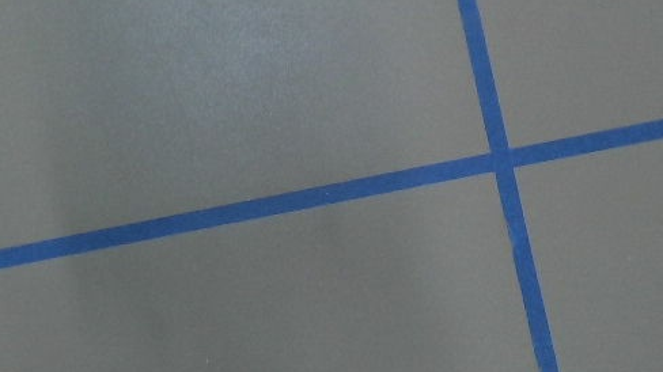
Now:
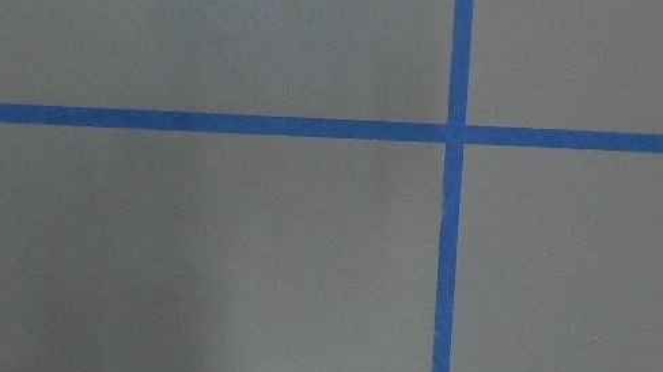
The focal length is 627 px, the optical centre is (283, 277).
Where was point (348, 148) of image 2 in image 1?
[397, 201]
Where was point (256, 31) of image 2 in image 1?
[277, 112]
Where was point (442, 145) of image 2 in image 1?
[491, 175]
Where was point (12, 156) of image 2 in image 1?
[62, 290]
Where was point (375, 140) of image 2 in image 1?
[422, 187]
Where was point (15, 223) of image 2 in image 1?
[77, 357]
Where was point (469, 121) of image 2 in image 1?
[512, 144]
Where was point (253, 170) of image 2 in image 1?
[306, 246]
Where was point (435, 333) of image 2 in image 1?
[541, 370]
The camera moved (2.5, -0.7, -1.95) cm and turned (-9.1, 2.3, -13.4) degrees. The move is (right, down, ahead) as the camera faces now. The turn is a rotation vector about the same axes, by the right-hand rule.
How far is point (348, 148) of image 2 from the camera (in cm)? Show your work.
Match in image 1: (397, 201)
Lens distortion: small
With the camera's turn undone = (397, 201) rotated by (9.1, -2.3, 13.4) degrees = (401, 126)
Shift in x = 401 − 348 = 53 px
Pixels from centre = 401 − 283 = 118 px
Depth = (focal length × move right − pixels from centre × move ahead) ÷ shift = (627 × 2.5 − 118 × (-1.95)) ÷ 53 = (1567.5 − (-230.1)) ÷ 53 = 1797.6 ÷ 53 = 33.9 cm
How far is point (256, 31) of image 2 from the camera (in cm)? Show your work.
Match in image 1: (277, 112)
Lens distortion: small
With the camera's turn undone = (277, 112) rotated by (9.1, -2.3, 13.4) degrees = (304, 1)
Shift in x = 304 − 256 = 48 px
Pixels from centre = 304 − 283 = 21 px
Depth = (focal length × move right − pixels from centre × move ahead) ÷ shift = (627 × 2.5 − 21 × (-1.95)) ÷ 48 = (1567.5 − (-40.95)) ÷ 48 = 1608.45 ÷ 48 = 33.5 cm
